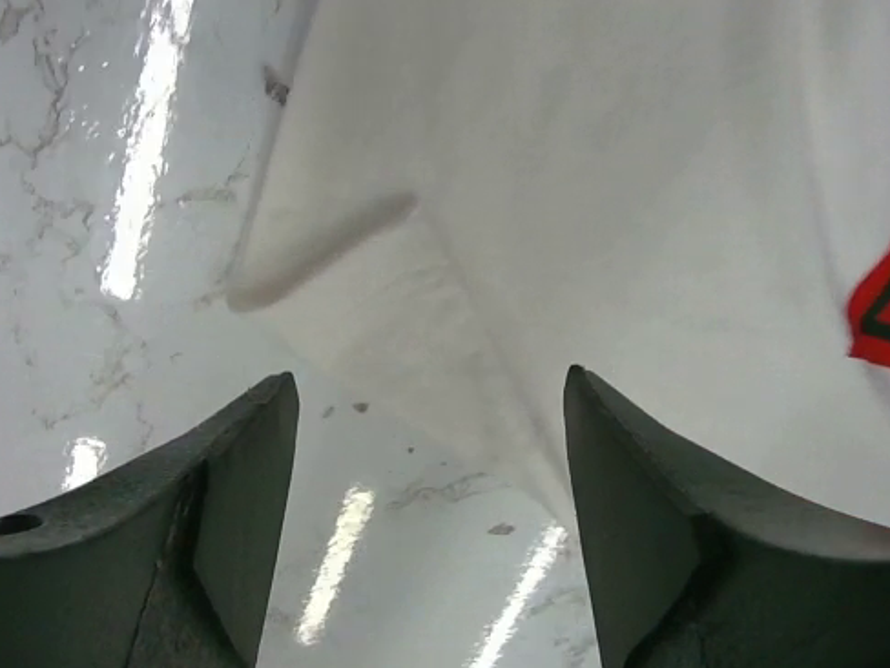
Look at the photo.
how much further forward from the jaw tips to the white t-shirt near (620, 112)
No need to be exact.
4 in

hmm, the white t-shirt near (620, 112)... left of my hand or right?
Right

